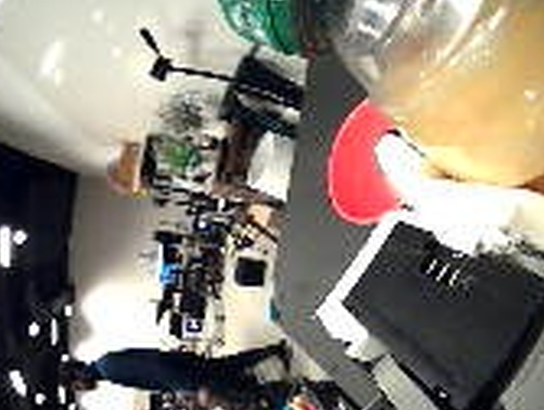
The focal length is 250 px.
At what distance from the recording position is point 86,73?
113.4 cm

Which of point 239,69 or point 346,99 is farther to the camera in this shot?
point 239,69

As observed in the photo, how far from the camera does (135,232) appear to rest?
17.954ft

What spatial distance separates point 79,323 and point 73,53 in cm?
621.0

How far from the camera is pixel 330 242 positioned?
491mm

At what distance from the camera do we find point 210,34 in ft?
2.89

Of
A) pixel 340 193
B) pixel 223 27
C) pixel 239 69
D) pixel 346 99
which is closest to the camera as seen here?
pixel 340 193

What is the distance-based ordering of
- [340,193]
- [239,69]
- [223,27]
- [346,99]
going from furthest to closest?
[239,69], [223,27], [346,99], [340,193]

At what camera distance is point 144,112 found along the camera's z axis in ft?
5.58

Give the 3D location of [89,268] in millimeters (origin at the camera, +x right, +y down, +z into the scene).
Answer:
(-4313, 1371, 4939)

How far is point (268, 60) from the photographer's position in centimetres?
102.2

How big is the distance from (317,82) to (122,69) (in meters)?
1.09

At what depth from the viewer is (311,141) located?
662mm

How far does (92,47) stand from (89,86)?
0.48 metres

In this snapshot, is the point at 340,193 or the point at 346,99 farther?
the point at 346,99

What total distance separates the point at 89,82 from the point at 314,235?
1.62 m

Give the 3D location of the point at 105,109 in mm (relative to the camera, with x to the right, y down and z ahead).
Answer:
(-1225, -762, 1628)

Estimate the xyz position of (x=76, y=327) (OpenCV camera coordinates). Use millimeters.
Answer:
(-4700, 2762, 4513)

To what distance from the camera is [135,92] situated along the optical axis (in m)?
1.40

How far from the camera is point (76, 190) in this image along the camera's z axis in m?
5.21

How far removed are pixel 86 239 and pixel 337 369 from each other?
6.52 m

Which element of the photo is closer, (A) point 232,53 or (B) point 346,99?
(B) point 346,99

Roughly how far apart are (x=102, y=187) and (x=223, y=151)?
5.50 m
